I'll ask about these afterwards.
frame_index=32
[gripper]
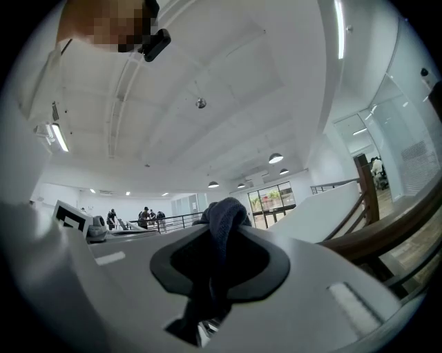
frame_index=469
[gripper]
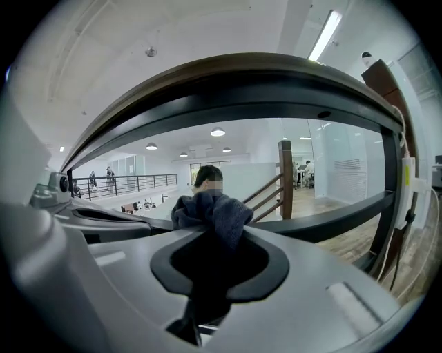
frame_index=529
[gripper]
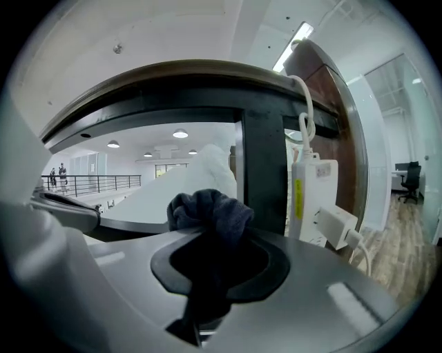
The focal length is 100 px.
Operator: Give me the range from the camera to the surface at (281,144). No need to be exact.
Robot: 0.1 m.
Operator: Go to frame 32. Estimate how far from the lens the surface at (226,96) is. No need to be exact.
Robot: 2.3 m.
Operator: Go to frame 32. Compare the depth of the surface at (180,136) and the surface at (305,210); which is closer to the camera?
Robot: The surface at (305,210).
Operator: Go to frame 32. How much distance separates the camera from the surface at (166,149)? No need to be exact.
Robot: 3.7 m.
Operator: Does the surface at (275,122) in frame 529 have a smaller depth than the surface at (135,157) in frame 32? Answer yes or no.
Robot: Yes.
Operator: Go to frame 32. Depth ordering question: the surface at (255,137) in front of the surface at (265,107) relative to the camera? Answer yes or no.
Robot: No.
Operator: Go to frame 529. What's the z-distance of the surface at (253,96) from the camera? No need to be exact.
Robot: 0.1 m.
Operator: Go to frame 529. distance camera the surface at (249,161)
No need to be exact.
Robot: 0.1 m.
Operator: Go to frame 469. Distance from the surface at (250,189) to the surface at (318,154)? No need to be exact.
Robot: 2.4 m.
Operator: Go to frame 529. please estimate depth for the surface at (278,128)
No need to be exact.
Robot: 0.1 m.
